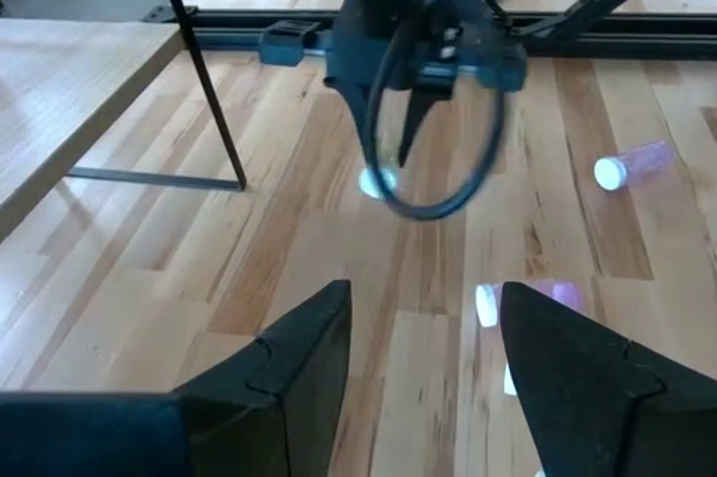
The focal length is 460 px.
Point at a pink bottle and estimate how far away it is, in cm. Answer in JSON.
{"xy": [623, 169], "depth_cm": 36.1}
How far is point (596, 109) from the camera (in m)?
0.450
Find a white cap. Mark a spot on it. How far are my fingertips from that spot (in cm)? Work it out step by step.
Where the fingertips would meet: at (435, 304), depth ~ 11.0 cm
White cap: at (486, 304), depth ~ 29.3 cm
Forward = object depth - fingertip depth = 29.3 - 11.0 = 18.3 cm
Right of the fingertips ~ 4.9 cm
Down from the fingertips ~ 3.2 cm
Straight-line distance = sqrt(forward**2 + right**2 + down**2) = sqrt(18.3**2 + 4.9**2 + 3.2**2) = 19.2 cm
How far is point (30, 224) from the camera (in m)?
0.385
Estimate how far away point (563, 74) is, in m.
0.492
